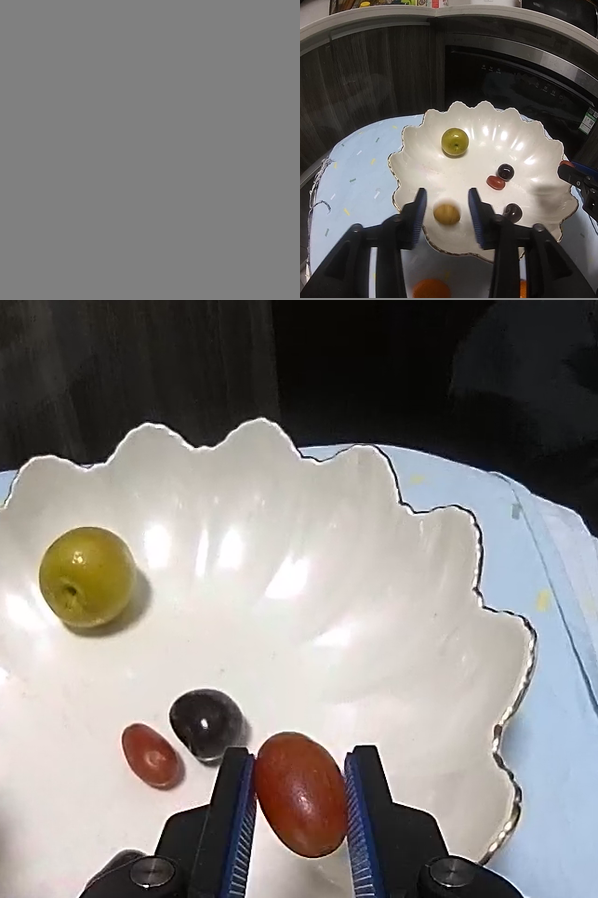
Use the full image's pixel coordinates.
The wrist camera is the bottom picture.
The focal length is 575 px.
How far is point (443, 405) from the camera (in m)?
0.440
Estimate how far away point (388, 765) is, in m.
0.206
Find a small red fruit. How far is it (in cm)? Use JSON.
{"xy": [152, 754], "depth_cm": 20.9}
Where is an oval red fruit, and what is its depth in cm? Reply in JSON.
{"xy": [301, 794], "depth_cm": 10.9}
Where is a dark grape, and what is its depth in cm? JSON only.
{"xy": [206, 724], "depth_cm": 21.0}
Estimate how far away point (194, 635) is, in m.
0.271
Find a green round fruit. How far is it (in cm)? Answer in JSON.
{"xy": [87, 577], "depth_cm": 25.1}
